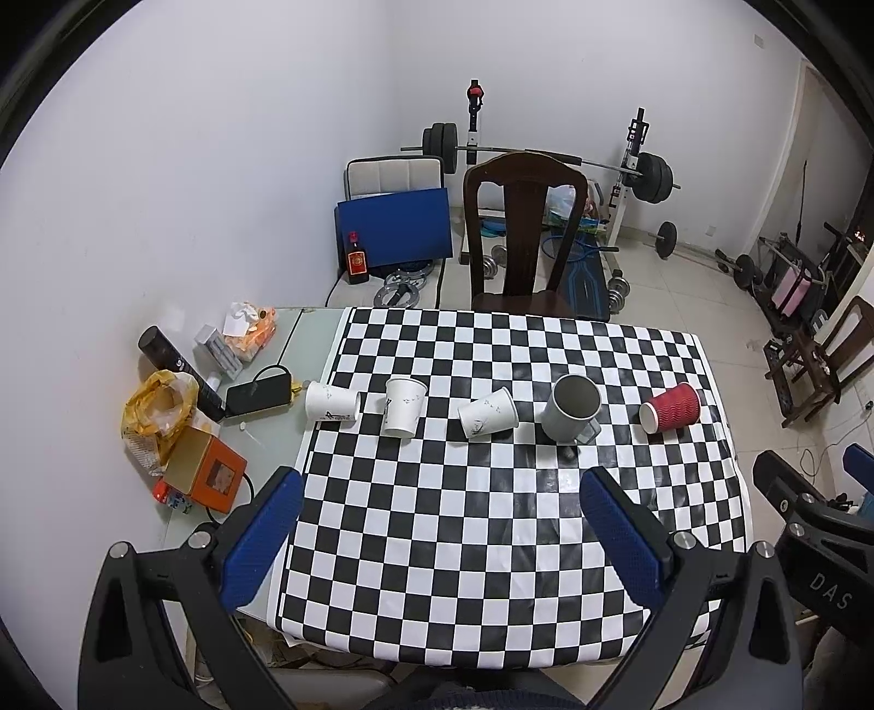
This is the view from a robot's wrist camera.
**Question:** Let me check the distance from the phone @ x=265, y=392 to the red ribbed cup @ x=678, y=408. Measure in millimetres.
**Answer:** 782 millimetres

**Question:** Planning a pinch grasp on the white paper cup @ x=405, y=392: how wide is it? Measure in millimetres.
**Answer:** 61 millimetres

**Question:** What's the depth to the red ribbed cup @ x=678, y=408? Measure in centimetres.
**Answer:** 49.2 centimetres

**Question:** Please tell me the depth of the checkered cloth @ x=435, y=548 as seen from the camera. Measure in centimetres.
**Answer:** 45.4 centimetres

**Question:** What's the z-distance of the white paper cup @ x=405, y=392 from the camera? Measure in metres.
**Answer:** 0.543 metres

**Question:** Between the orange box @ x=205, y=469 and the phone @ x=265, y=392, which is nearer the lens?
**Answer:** The orange box

